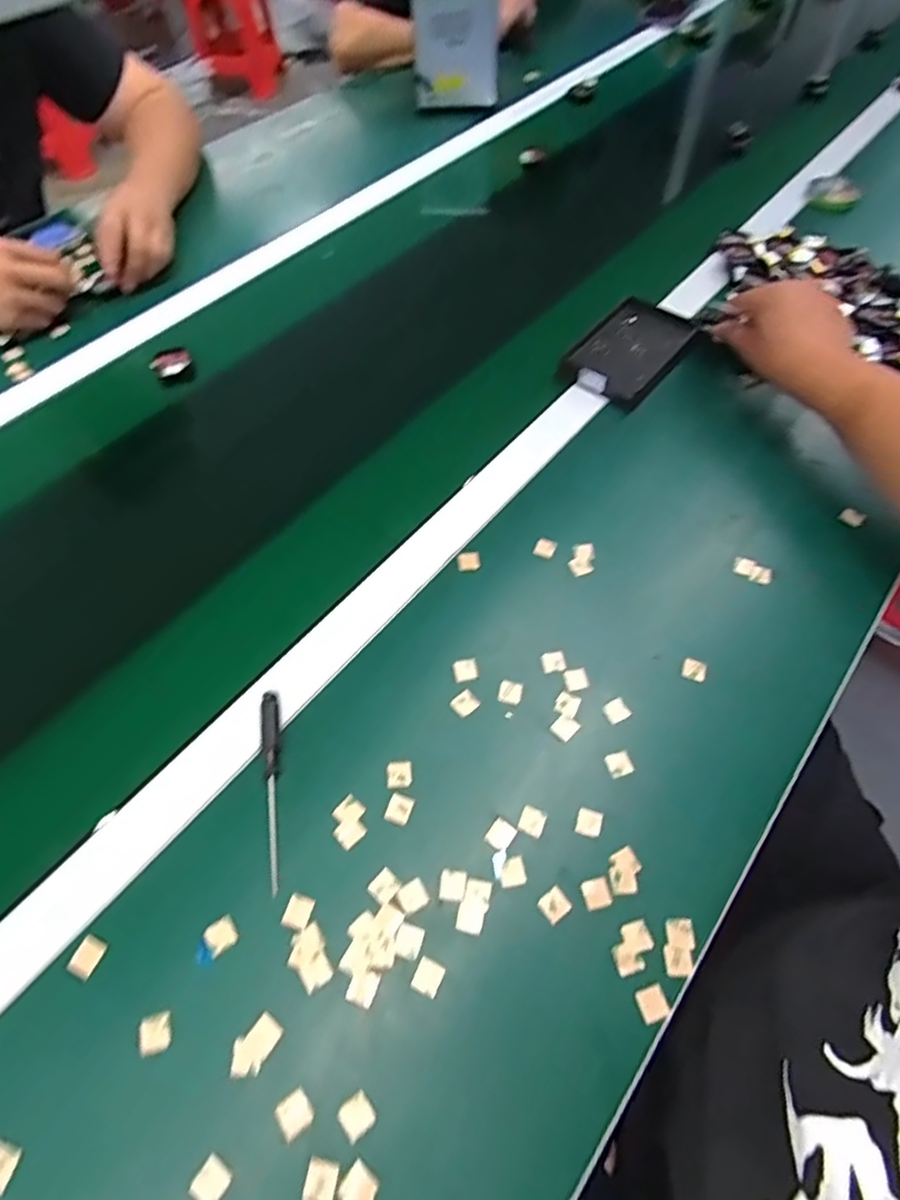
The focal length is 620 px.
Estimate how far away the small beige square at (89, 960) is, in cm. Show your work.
Edge pixels: (99, 938), (74, 977)
Physical size across the line of sight ≈ 2.7 cm
Size in pixels = √((99 - 74)² + (977 - 938)²) = 46 px
Distance from the camera = focal length · physical size / size in pixels = 620 · 2.7 / 46 = 36.4 cm
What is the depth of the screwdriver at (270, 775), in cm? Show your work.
Edge pixels: (271, 691), (271, 896)
Physical size across the line of sight ≈ 13.8 cm
Size in pixels = 896 - 691 = 205 px
Distance from the camera = focal length · physical size / size in pixels = 620 · 13.8 / 205 = 41.7 cm
